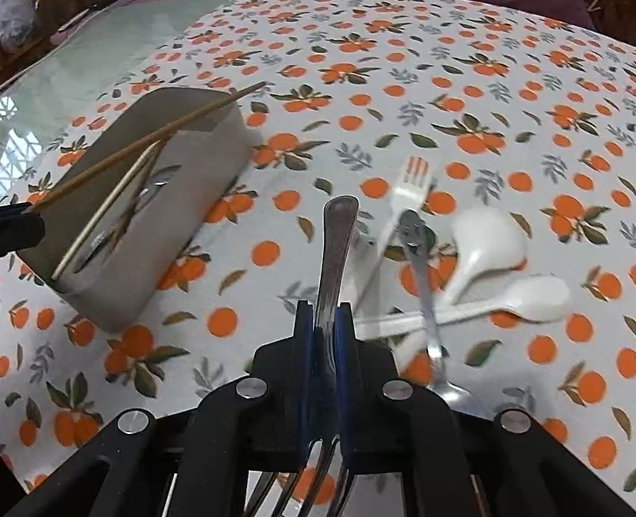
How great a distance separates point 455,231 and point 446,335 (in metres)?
0.068

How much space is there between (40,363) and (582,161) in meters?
0.486

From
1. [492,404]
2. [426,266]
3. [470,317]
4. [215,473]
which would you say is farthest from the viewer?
[426,266]

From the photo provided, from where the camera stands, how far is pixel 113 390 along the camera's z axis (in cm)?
21.9

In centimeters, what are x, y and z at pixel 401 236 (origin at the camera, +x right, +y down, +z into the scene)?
(5.5, -1.4, 24.5)

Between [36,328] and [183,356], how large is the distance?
0.497 ft

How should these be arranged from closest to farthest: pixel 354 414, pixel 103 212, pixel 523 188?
pixel 354 414 < pixel 523 188 < pixel 103 212

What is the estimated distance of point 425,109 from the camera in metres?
0.328

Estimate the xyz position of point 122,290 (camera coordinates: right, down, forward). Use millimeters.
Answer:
(-129, 24, 228)

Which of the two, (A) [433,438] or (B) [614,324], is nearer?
(A) [433,438]

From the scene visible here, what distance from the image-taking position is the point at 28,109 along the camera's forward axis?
0.518 m

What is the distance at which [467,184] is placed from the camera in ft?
0.892

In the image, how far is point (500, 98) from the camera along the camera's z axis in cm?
32.6

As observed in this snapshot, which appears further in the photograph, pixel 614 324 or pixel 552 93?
pixel 552 93

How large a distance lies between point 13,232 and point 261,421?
15.7cm

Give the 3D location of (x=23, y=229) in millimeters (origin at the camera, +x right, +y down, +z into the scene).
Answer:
(-147, -10, 147)

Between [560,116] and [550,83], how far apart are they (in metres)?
0.065

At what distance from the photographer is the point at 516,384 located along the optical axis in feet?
0.622

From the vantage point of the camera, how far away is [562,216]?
24.4 centimetres

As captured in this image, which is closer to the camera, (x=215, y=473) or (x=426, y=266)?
(x=215, y=473)

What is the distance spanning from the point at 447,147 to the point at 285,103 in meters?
0.168

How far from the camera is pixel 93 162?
292 millimetres

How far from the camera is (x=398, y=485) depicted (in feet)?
0.564
